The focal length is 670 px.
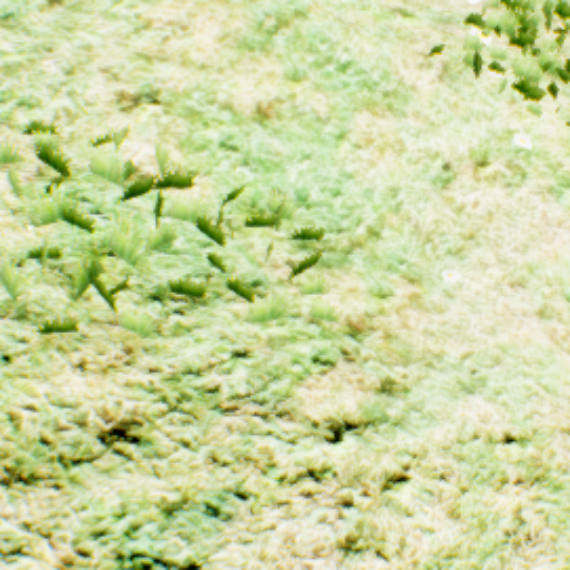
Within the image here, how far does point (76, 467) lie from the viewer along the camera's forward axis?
1520 millimetres

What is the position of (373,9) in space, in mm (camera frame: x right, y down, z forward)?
(344, -1094, 2553)

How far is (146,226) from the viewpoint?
2.02 meters

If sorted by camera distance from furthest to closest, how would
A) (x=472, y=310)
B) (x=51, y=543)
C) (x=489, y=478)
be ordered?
(x=472, y=310), (x=489, y=478), (x=51, y=543)

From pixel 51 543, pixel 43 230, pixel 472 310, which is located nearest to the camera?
pixel 51 543

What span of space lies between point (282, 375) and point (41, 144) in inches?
38.0

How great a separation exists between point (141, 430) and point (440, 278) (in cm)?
101

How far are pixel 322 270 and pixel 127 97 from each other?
84 centimetres

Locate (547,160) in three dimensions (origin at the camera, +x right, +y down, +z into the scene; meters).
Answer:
(0.96, -0.45, 2.30)

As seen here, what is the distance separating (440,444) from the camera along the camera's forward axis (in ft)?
5.62

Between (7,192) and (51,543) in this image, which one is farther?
(7,192)

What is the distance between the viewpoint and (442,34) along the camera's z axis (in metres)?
2.54

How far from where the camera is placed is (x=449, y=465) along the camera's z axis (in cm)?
168

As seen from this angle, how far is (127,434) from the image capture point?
5.21ft

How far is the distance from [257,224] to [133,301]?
0.45m

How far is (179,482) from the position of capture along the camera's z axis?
5.04 ft

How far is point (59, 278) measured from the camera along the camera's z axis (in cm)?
184

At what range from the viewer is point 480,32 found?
8.25ft

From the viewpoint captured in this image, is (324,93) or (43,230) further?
(324,93)

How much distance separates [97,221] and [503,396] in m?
1.22

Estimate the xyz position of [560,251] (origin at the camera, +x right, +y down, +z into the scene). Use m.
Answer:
(0.96, -0.12, 2.22)

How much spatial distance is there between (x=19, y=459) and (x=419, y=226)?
4.20 ft
